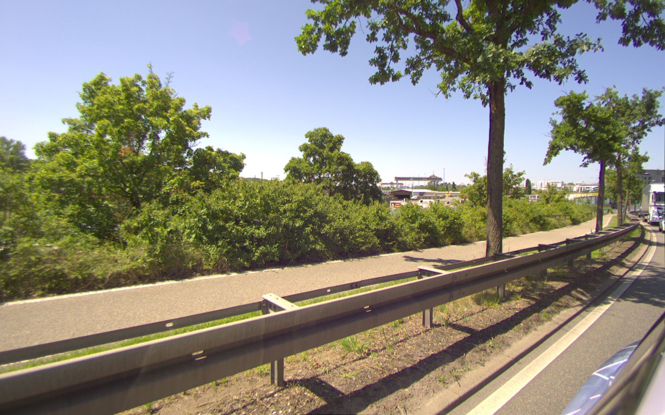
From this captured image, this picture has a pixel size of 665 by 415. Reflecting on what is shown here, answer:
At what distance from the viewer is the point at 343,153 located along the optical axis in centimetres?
1594

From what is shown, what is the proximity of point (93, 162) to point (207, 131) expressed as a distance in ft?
7.98

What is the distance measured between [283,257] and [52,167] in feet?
13.9

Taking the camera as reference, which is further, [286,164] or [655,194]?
[655,194]

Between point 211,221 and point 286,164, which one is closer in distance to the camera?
point 211,221

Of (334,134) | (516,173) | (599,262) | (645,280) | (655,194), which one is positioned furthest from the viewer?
(655,194)

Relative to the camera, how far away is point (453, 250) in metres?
9.69

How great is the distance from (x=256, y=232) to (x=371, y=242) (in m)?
3.19

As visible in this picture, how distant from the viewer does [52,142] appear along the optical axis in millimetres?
7544

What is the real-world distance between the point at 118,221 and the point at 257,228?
2.62 metres

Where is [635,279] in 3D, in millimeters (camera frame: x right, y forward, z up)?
(6303, 7063, -1496)

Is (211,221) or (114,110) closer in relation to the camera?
(211,221)

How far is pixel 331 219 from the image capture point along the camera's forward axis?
807cm

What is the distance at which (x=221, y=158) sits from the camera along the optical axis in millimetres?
8784

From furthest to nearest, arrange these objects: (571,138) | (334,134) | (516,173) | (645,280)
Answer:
(516,173), (334,134), (571,138), (645,280)

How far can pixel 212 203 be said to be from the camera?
6.28 meters

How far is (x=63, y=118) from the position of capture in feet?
26.7

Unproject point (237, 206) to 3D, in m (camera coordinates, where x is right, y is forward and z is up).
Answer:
(-1.76, 6.67, -0.05)

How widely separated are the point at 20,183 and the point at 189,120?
352 cm

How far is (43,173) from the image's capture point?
6.26m

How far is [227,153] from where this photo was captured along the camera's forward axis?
9557 millimetres

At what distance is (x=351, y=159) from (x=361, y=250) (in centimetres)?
884

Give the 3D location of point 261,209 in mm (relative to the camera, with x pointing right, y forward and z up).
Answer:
(-1506, 7795, -125)
